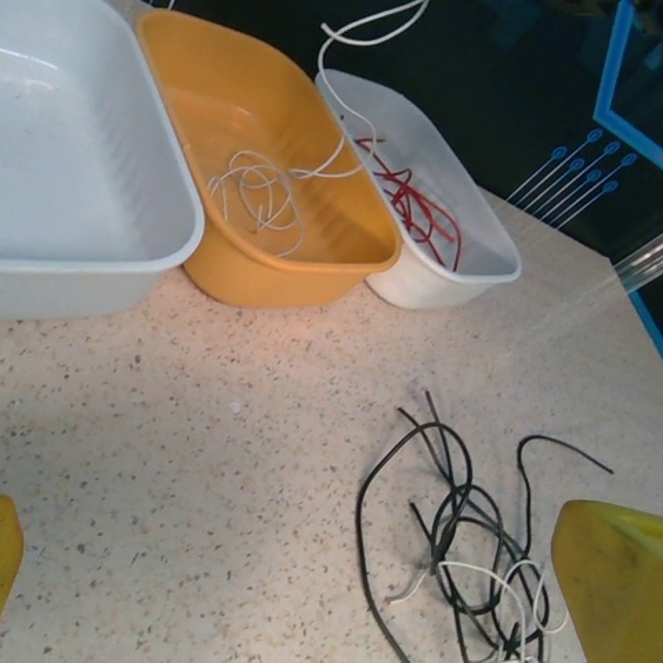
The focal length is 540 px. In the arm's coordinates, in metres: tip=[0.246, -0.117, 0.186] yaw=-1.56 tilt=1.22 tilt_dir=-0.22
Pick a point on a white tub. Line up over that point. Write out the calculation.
White tub: at (15, 180)
Where the gripper would land: (48, 655)
Gap right in the image ≈ -0.088 m
Gap up in the image ≈ 0.240 m
Image right, in the arm's axes = (cos(yaw), sin(yaw)) = (cos(-1.56), sin(-1.56)) = (0.011, -1.000)
Image up, in the arm's axes = (-sin(yaw), cos(yaw)) = (1.000, 0.011)
Move = gap right * image right + gap up * image up = -0.088 * (0.011, -1.000) + 0.240 * (1.000, 0.011) = (0.239, 0.091) m
Goal = tip + move = (0.246, -0.117) + (0.239, 0.091) = (0.485, -0.026) m
Distance to move = sqrt(0.239^2 + 0.091^2) = 0.256 m
Lined up before the move (within 0.02 m)? 0.256 >= 0.02, so no
